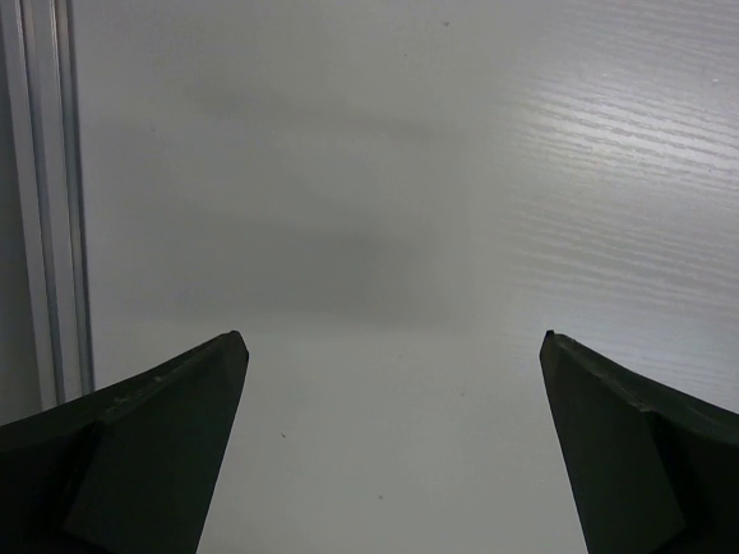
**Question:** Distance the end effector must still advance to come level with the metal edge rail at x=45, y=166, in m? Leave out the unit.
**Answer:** 0.118

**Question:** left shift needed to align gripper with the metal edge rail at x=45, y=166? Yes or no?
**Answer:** yes

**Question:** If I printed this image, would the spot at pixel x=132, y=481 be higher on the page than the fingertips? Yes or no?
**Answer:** no

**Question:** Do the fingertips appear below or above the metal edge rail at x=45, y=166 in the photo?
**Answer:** below

